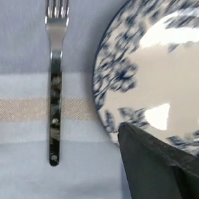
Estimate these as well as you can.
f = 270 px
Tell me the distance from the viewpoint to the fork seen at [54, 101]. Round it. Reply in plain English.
Estimated at 30 centimetres.
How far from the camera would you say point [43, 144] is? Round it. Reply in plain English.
Around 31 centimetres.
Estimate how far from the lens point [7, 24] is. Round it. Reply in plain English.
Approximately 27 centimetres.
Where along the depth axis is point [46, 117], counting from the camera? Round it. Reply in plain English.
The camera is 30 centimetres from point [46, 117].
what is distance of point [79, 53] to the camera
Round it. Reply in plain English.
Roughly 29 centimetres from the viewpoint.
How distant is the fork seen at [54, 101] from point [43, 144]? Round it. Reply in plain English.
Around 5 centimetres, point to point.
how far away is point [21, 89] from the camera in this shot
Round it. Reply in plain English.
29 centimetres from the camera.
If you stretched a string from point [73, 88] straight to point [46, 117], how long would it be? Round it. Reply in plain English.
About 4 centimetres apart.
